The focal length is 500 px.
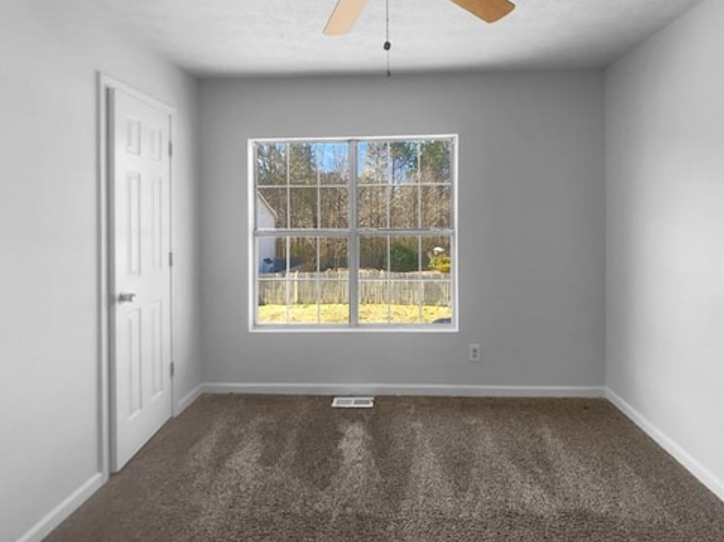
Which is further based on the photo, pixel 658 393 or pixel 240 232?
pixel 240 232

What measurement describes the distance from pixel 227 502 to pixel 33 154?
1.82 metres

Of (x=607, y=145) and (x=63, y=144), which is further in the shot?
(x=607, y=145)

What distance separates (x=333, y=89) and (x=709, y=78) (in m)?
2.49

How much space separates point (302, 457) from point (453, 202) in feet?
7.04

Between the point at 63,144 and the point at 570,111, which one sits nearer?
the point at 63,144

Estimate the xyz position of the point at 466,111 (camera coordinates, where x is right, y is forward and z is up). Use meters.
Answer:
(0.81, 3.71, 1.23)

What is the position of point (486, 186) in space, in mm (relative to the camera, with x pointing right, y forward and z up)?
(963, 3735, 656)

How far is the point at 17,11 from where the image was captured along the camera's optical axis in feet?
6.86

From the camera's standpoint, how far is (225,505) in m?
2.49

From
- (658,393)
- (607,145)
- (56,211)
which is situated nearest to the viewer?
(56,211)

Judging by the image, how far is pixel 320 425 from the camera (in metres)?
3.37

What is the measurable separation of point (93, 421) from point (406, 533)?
1680mm

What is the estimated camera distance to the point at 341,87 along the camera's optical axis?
149 inches

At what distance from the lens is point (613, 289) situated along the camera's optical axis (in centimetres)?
357

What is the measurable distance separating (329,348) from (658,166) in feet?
8.67

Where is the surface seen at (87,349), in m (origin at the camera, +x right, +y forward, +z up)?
(-1.37, 2.61, -0.39)

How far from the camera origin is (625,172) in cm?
331

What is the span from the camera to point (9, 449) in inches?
83.7

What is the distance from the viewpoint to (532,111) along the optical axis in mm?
3648

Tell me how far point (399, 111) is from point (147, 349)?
2.42 meters

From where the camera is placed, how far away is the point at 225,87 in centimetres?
388

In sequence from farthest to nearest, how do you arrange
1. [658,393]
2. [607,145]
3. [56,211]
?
[607,145]
[658,393]
[56,211]
